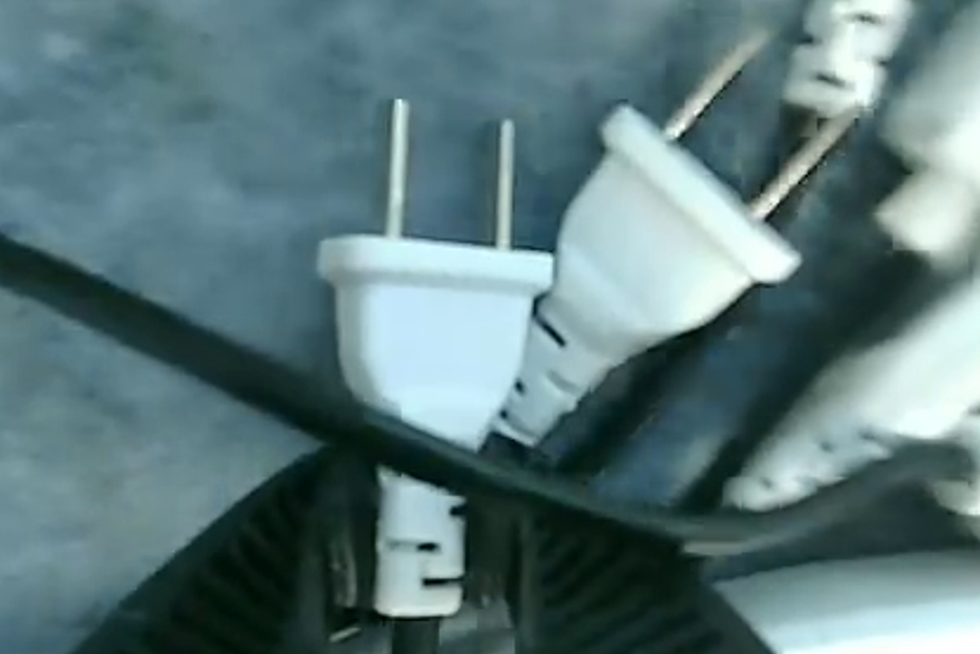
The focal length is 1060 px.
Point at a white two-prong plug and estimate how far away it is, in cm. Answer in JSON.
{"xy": [662, 249], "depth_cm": 12.2}
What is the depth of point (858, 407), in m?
0.128
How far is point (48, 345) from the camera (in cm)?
12.6
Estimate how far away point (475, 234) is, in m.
0.129
